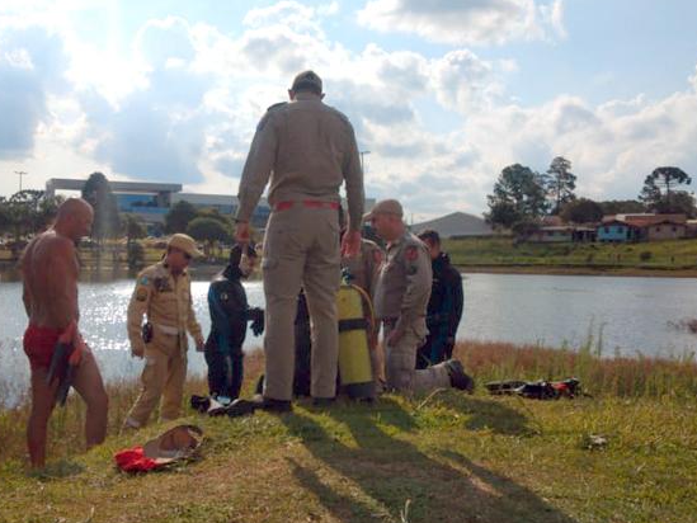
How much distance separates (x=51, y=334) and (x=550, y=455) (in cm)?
364

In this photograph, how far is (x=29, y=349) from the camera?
6.06 m

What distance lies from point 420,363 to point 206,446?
5.35 m

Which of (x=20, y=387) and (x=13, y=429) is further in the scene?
(x=20, y=387)

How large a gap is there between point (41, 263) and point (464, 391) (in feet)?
13.3

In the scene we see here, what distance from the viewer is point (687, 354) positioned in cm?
1563

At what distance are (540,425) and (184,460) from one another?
98.5 inches

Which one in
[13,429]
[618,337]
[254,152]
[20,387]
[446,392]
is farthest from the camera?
[618,337]

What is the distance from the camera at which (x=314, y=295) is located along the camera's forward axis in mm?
6232

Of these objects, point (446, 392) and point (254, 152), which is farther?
point (446, 392)

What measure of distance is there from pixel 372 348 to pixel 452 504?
3.73 m

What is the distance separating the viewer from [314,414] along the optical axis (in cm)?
612

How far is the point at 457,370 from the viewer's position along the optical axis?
829 cm

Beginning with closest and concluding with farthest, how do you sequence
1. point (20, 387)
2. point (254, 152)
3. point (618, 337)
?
point (254, 152)
point (20, 387)
point (618, 337)

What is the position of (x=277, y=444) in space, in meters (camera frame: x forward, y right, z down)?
(5.16, -0.45, 1.16)

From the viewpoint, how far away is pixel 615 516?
3.87 metres

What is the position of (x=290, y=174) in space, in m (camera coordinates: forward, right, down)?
(5.97, -0.42, -0.63)

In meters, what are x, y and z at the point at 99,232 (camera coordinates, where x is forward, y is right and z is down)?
(76.07, -23.34, -2.69)

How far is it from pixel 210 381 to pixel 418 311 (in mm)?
2386

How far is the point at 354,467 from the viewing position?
4.51 metres

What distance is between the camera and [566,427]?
5.71 meters

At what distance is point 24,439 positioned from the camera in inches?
381

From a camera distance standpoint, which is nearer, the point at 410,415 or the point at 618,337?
the point at 410,415
